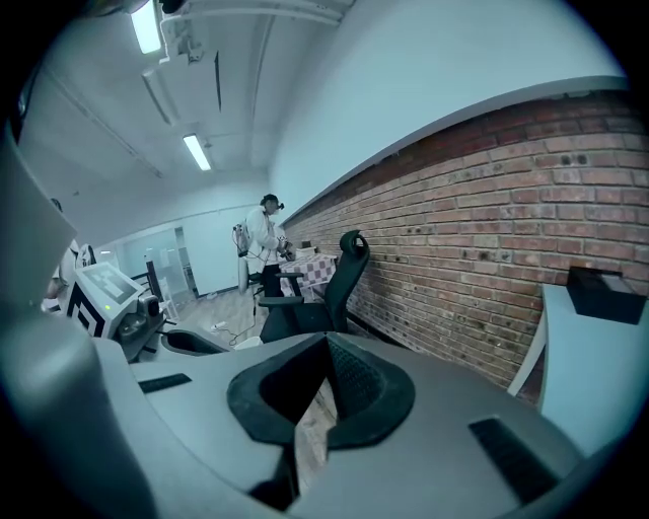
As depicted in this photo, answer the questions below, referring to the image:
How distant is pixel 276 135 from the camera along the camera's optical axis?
238.9cm

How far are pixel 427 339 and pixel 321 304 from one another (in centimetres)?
87.5

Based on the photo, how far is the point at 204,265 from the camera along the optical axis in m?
3.299

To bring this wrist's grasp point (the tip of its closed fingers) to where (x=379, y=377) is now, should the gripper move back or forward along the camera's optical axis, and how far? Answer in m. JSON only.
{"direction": "back", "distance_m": 0.054}

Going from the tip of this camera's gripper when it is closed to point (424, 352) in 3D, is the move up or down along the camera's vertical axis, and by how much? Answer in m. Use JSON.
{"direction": "down", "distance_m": 0.604}

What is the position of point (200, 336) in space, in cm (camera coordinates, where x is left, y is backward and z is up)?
(15.7, -14.6, -9.7)

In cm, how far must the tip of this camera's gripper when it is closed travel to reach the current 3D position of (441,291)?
88.8

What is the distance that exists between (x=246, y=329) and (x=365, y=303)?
5.498 feet

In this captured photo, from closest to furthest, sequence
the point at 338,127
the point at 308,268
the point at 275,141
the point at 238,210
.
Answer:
the point at 338,127 → the point at 308,268 → the point at 275,141 → the point at 238,210

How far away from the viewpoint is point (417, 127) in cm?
48.6

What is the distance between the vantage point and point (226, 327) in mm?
1969

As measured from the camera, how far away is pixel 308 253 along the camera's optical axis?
2080mm

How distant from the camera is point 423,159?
2.067ft

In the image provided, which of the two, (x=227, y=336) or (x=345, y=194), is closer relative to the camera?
(x=345, y=194)

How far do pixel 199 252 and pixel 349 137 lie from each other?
418.0cm

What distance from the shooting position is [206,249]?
3299mm

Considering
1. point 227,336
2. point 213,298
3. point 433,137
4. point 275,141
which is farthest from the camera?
point 213,298

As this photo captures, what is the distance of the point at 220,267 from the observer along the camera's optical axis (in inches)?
137.14

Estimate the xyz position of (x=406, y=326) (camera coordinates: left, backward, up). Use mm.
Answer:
(-579, -986, -504)

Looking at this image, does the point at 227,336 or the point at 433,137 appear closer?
the point at 433,137

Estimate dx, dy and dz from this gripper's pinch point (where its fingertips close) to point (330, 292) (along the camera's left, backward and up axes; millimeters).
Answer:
(-34, -1057, -215)

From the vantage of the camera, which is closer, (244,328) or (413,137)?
(413,137)

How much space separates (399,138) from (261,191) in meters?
4.039

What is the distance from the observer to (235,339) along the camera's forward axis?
1.703 meters

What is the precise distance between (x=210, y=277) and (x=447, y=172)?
4.647m

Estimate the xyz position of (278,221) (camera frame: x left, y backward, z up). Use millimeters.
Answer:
(1199, -3646, 905)

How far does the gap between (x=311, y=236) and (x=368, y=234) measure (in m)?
1.263
